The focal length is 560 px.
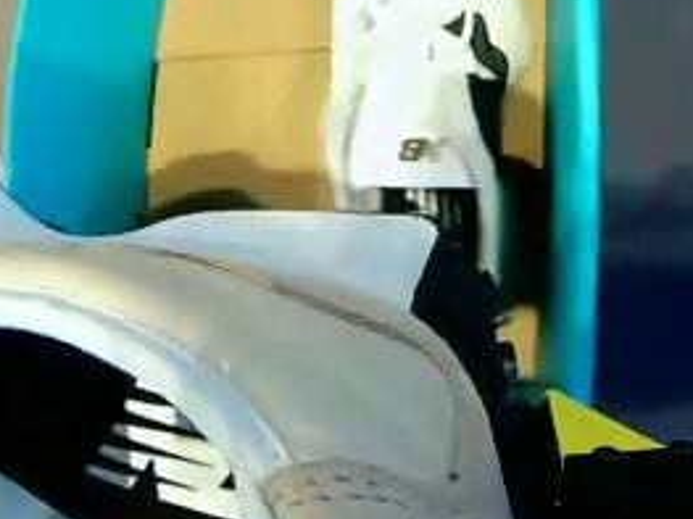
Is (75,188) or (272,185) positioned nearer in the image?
(75,188)

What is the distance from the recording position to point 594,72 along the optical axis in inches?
7.00

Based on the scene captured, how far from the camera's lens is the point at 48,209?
0.985 ft

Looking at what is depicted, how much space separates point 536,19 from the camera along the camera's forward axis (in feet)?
0.991

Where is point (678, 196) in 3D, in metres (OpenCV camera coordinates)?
(0.202, -0.036, 0.297)

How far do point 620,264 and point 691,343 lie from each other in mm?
74

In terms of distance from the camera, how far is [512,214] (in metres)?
0.328

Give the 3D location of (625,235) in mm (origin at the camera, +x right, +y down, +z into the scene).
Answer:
(169, -12, 310)

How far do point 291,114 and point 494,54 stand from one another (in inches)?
5.75

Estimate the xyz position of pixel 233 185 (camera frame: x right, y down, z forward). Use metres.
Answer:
(-0.079, -0.048, 0.375)

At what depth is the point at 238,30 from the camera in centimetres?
36.0

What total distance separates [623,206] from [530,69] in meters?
0.103

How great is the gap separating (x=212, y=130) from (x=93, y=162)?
0.087m

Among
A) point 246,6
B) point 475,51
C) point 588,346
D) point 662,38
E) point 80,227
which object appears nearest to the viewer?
point 588,346

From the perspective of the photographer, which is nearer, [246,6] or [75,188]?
[75,188]

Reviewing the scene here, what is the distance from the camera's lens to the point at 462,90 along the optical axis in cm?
23.5

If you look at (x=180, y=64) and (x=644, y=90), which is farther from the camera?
(x=180, y=64)

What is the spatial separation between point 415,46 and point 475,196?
0.245 ft

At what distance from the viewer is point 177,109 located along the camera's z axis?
380 mm

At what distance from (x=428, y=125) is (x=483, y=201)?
1.63 inches

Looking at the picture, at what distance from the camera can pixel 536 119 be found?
12.33 inches

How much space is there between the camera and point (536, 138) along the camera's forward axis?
31.5 cm

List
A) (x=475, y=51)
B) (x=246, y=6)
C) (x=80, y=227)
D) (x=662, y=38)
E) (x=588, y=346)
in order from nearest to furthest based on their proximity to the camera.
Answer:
(x=588, y=346)
(x=475, y=51)
(x=662, y=38)
(x=80, y=227)
(x=246, y=6)
